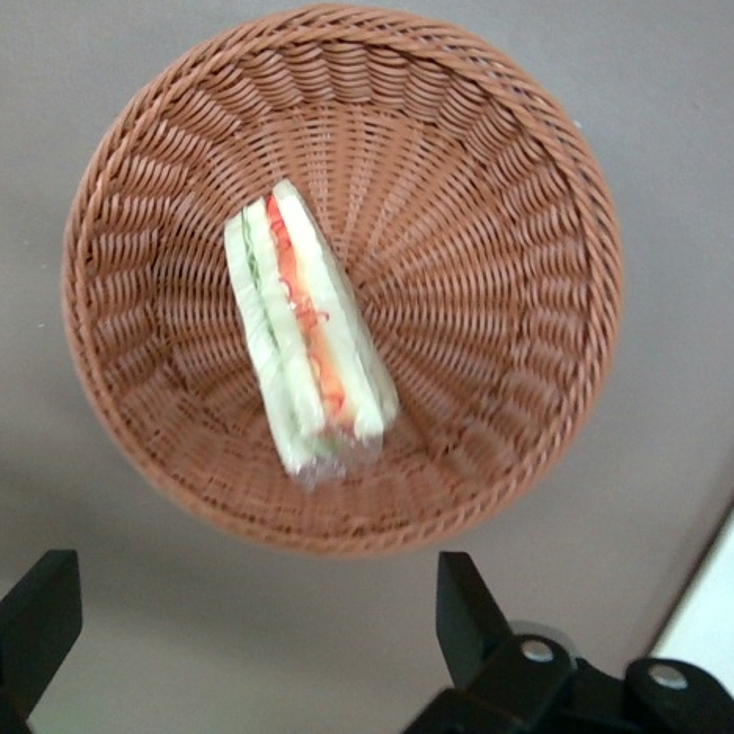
Along the gripper's pointing direction, would the basket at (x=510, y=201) lie beyond a 5 inches advance? (yes/no)
=> Yes
Which way must you shift to be aligned with the basket: left or right?
=> Right
Distance and direction, both horizontal and vertical, from the gripper's aim to the sandwich?
=> 0.5 inches to the right / 1.8 inches up
How far is the sandwich beyond where the jaws currently end, along the gripper axis?
=> 5.0 inches
Would you say the end effector should go up or down, in its camera view, to point directly at the basket?
=> Up
